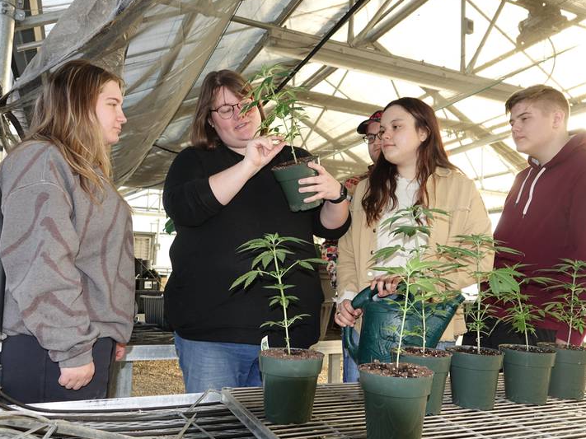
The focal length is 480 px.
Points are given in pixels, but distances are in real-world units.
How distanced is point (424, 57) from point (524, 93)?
2.92m

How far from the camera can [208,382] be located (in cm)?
125

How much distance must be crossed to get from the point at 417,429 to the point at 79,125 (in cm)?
109

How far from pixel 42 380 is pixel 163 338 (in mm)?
1286

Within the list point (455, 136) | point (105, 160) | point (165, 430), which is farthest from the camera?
point (455, 136)

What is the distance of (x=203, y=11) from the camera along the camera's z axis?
153cm

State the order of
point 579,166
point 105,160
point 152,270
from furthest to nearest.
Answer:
point 152,270
point 579,166
point 105,160

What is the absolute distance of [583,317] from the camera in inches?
47.0

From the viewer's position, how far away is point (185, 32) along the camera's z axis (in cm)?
157

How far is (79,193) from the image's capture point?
3.85ft

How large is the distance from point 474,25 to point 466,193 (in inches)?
119

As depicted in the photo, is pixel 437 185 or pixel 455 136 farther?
pixel 455 136

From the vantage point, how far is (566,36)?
8.43ft

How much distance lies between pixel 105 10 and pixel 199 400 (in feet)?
3.06

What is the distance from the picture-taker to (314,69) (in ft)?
17.2

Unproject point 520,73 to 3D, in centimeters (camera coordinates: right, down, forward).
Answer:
(170, -109, 357)

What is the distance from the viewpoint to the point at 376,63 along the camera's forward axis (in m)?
4.23

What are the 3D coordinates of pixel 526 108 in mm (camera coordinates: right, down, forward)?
(839, -400, 1716)

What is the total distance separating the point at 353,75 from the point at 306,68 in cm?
56

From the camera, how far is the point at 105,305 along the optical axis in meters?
1.19

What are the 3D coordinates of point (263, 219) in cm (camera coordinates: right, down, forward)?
(-9, 0, 139)

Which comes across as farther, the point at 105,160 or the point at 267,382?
the point at 105,160

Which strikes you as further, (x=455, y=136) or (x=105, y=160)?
(x=455, y=136)
